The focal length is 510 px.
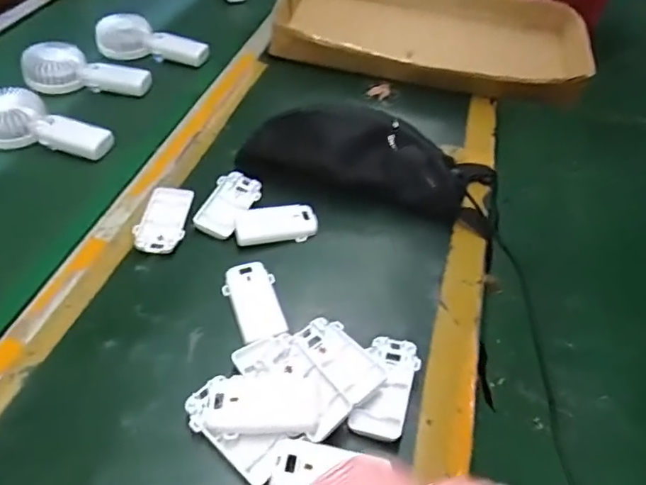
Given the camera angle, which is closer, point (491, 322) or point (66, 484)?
point (66, 484)

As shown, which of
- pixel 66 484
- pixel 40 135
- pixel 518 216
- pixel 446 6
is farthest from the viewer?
pixel 518 216

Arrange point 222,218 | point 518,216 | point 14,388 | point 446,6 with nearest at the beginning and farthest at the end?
1. point 14,388
2. point 222,218
3. point 446,6
4. point 518,216

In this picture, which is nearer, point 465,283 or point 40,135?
point 465,283

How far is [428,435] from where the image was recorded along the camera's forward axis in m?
0.435

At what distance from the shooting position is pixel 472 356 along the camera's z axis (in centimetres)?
49.5

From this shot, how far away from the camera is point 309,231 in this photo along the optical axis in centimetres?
58.4

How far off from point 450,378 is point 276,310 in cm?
18.1

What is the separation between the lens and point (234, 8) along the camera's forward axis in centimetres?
105.5

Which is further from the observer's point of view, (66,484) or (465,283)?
(465,283)

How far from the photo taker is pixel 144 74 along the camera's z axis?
0.772 metres

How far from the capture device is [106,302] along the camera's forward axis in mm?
505

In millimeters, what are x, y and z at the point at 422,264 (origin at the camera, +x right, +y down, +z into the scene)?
(113, 25, 575)

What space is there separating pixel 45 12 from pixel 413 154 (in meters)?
0.818

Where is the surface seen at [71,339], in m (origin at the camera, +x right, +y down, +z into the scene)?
(-0.235, 0.091, 0.474)

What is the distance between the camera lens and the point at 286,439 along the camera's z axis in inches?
16.03

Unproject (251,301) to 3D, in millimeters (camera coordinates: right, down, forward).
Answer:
(-72, 59, 508)

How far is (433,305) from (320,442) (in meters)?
0.194

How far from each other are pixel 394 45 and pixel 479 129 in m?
0.427

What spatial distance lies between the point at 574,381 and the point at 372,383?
1.851 metres

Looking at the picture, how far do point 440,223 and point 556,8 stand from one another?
654 millimetres

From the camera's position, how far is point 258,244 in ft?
1.872

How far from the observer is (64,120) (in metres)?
0.679
